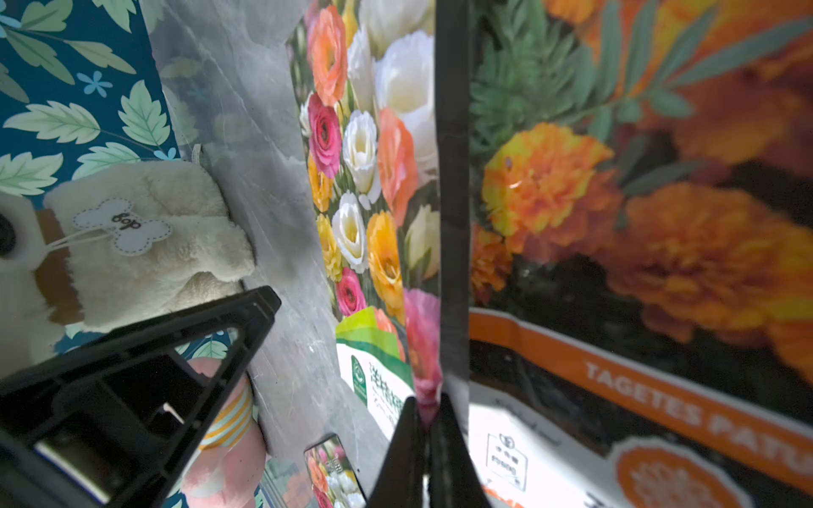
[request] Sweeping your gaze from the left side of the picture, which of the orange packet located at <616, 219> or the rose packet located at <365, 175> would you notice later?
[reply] the orange packet
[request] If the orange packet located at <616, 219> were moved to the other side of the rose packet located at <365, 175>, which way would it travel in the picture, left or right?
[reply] left
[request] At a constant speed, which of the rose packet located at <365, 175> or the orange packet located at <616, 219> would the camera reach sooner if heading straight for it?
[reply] the orange packet
